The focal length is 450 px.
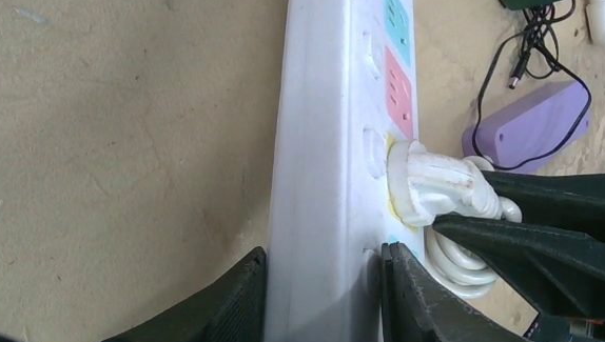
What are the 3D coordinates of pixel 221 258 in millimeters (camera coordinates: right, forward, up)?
(-39, 231, -44)

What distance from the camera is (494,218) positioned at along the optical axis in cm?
18.3

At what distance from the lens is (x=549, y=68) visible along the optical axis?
408 mm

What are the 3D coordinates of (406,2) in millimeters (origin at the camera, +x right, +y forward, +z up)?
(52, 223, 85)

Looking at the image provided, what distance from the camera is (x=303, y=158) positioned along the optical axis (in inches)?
5.63

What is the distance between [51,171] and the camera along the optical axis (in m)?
0.189

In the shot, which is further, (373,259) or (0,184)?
(0,184)

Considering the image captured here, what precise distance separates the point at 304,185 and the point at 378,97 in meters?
0.052

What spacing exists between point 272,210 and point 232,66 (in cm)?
11.0

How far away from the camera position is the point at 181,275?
22.1 centimetres

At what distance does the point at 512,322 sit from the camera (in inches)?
15.68

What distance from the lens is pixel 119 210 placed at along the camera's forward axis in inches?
8.02

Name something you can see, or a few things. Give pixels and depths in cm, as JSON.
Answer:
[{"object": "plug", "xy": [434, 184], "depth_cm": 16.5}]

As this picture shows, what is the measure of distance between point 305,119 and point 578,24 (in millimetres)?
430

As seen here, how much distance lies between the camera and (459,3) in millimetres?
326

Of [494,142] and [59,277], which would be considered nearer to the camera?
[59,277]

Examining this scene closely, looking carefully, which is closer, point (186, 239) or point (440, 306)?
point (440, 306)

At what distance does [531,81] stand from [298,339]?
36.0cm
